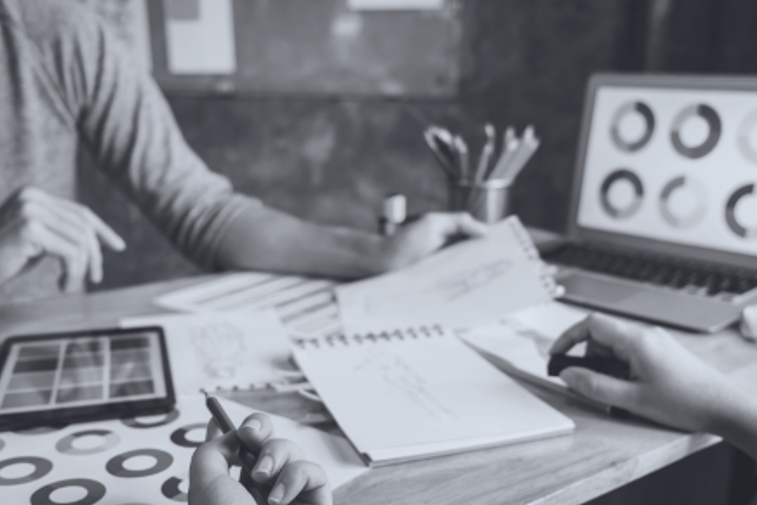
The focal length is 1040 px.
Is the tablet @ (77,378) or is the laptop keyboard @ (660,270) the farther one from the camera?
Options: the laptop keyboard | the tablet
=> the laptop keyboard
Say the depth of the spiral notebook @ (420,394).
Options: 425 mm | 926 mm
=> 926 mm
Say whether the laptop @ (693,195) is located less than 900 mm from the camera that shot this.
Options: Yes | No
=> No
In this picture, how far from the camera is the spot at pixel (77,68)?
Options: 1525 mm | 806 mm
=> 1525 mm
